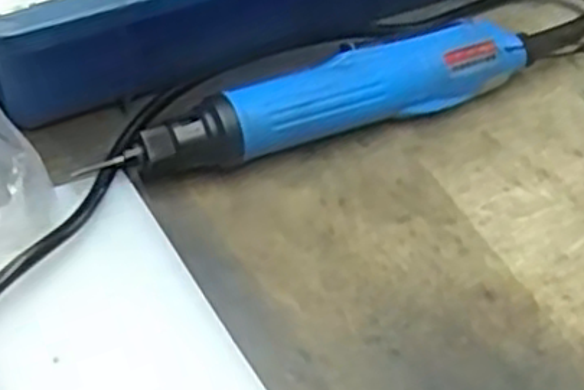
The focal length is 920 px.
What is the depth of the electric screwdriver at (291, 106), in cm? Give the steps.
Opposite edges: (109, 161), (527, 48)
Real size across the view ≈ 20.8 cm
Size in the image = √((527 − 109)² + (161 − 48)²) = 433 px
Depth = focal length × real size / size in the image = 920 × 20.8 / 433 = 44.2 cm
